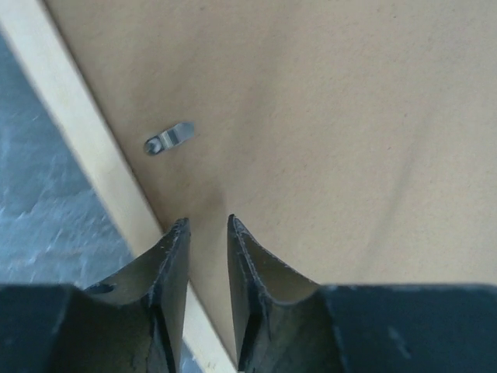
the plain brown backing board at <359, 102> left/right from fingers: right: 8.3 centimeters
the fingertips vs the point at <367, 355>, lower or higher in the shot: higher
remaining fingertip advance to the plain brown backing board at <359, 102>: 7.0 centimeters
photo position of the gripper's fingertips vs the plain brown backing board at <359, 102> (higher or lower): lower
